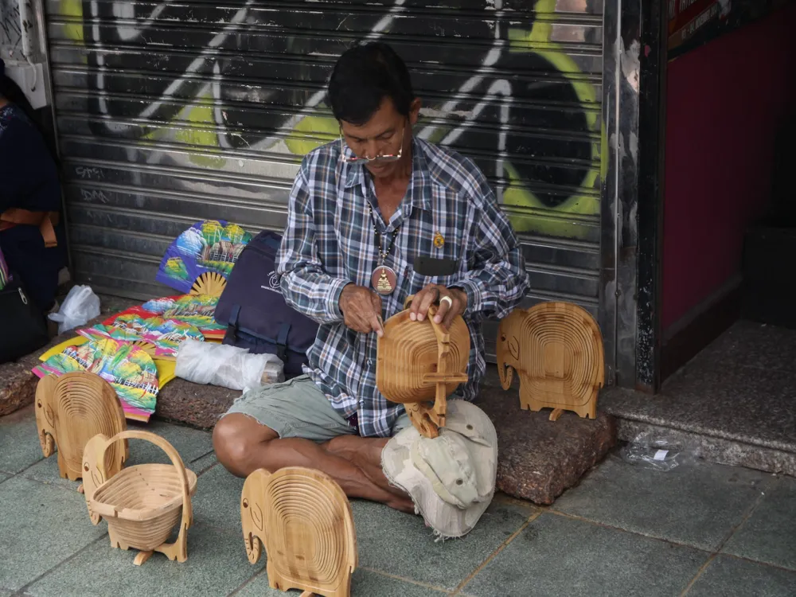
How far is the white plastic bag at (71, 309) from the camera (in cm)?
509.0
